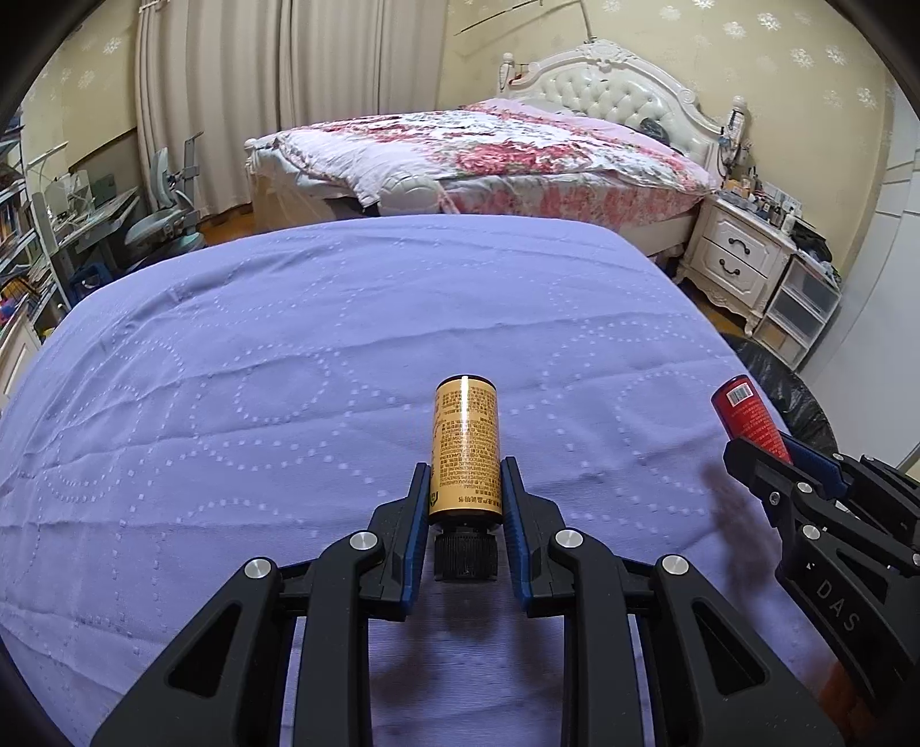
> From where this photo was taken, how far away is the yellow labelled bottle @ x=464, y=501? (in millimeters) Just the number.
97
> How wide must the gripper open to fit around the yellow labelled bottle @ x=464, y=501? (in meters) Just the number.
0.021
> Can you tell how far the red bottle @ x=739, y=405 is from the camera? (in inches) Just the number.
4.8
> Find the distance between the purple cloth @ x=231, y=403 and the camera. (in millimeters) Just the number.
165
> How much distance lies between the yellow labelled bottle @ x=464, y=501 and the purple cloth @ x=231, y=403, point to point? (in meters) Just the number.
0.148
